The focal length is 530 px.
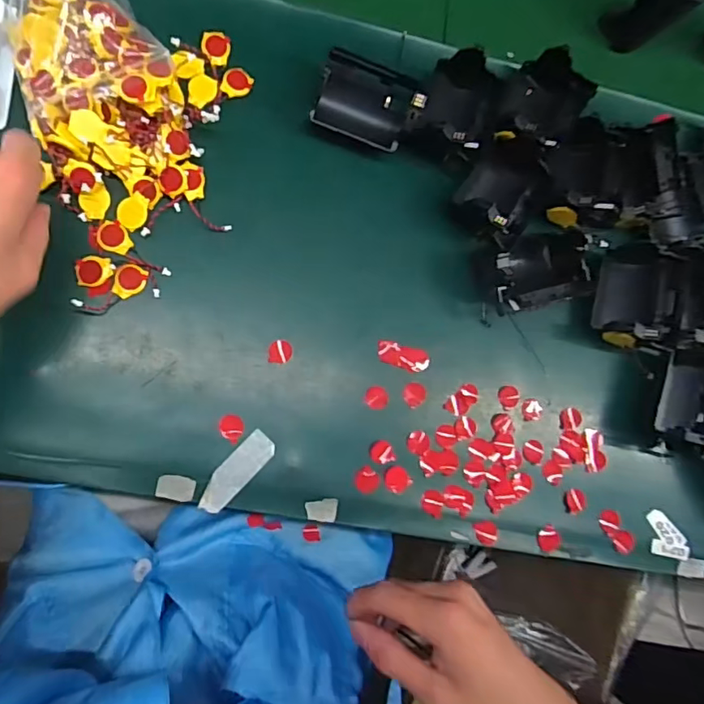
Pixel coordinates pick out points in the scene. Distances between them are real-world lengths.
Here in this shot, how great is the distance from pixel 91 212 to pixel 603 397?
1.304ft

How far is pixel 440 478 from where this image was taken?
0.382 metres

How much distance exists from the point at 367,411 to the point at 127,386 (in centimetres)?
16.3

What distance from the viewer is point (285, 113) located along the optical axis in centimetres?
37.5

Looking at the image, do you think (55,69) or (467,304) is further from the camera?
(467,304)

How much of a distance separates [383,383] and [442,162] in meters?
0.170

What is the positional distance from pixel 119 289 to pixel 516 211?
0.288m

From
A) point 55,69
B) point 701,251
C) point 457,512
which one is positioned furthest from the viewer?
point 701,251

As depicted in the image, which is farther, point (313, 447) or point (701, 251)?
point (701, 251)

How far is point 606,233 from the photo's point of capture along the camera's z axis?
1.466ft

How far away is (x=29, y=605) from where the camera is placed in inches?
16.53

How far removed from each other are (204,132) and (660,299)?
0.349 metres

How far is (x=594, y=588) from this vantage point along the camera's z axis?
891 millimetres

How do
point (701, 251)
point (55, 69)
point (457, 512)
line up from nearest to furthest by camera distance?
point (55, 69)
point (457, 512)
point (701, 251)

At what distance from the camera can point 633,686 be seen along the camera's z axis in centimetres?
95.9

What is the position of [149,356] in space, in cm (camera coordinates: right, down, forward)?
(-13.5, 0.3, 32.9)

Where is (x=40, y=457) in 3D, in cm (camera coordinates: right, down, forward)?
(-19.8, 6.7, 30.3)

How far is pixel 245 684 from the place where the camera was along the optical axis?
0.376 metres

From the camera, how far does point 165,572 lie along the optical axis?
0.431 meters

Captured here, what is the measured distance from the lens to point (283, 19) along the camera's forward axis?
0.377 metres

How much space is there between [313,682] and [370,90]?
44.9cm

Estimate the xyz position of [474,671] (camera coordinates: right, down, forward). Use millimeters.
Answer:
(66, 185, 325)

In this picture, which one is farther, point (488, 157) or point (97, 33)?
point (488, 157)
